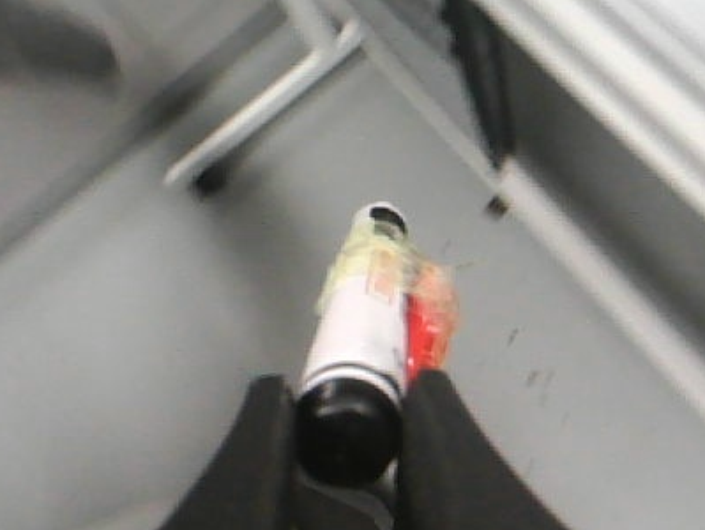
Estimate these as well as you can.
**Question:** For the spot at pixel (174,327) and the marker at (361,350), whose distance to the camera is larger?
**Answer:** the spot at pixel (174,327)

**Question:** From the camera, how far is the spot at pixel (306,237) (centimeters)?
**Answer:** 126.7 cm

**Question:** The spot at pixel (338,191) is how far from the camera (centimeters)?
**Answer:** 127.1 cm

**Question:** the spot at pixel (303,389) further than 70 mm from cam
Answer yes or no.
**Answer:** yes

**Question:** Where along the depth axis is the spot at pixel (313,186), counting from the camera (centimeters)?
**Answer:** 128.5 cm

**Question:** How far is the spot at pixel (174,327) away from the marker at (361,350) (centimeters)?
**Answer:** 120.4 cm

